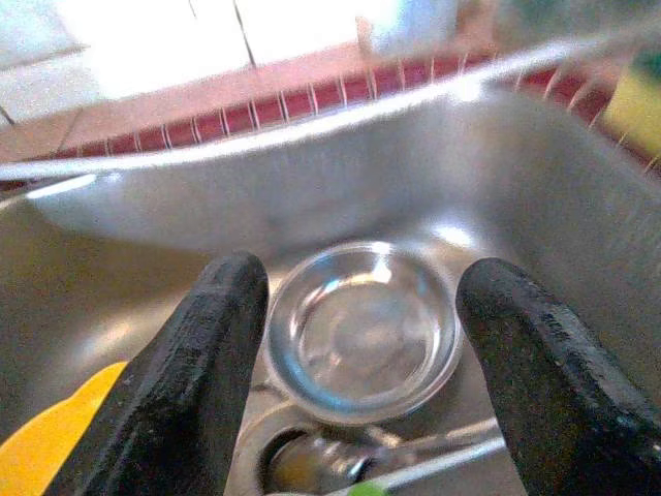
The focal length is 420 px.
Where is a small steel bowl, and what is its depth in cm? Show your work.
Position in the image: (364, 331)
Opposite edges: (341, 243), (379, 420)
Size in pixels = sqrt((379 - 341)**2 + (420 - 243)**2) = 181 px
Physical size ~ 13.3 cm
Distance from the camera = focal length * physical size / size in pixels = 420 * 13.3 / 181 = 30.9 cm
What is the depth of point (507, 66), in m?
0.24
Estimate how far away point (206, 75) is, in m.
0.31
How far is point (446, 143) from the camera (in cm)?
27.4
